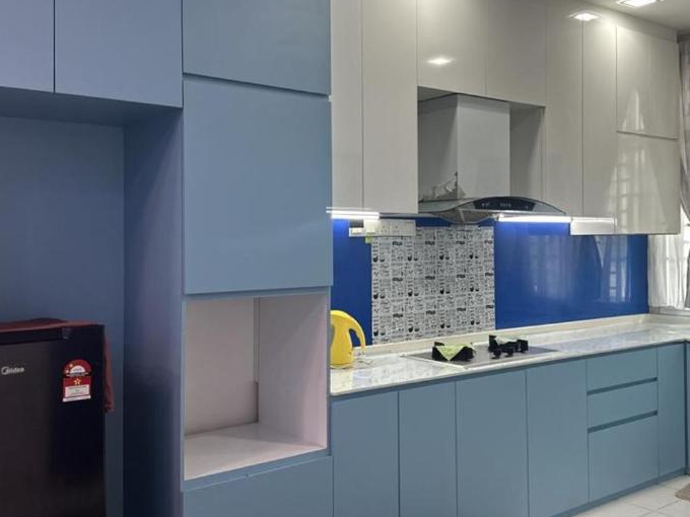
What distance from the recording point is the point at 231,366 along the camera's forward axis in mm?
3129

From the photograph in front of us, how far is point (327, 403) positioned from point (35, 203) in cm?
128

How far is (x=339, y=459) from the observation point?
2811mm

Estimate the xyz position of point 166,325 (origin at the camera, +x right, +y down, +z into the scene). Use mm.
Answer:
(-605, 229, 2531)

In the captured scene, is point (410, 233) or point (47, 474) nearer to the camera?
point (47, 474)

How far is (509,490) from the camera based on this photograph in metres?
3.36

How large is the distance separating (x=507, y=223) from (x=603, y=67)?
1.10m

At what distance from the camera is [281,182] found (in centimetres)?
264

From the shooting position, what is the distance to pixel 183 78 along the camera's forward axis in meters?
2.42

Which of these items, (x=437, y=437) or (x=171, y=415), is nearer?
(x=171, y=415)

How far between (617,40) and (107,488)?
3.67 meters

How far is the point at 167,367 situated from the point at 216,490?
44 centimetres

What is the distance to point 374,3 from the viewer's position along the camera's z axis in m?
3.17

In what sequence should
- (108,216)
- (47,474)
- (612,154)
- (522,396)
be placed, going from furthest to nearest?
(612,154), (522,396), (108,216), (47,474)

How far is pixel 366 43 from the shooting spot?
3.15 m

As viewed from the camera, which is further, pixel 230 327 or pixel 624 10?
pixel 624 10

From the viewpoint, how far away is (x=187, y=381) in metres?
3.04

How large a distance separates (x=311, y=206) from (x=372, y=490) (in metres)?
1.15

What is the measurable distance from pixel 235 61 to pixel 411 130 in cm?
105

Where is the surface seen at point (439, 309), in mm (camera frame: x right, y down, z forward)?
(512, 275, 3890)

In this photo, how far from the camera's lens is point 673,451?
13.7 ft

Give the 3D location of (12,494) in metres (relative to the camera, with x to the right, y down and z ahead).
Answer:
(-0.95, 0.68, 2.18)

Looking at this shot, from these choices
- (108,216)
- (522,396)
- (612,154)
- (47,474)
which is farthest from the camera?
(612,154)
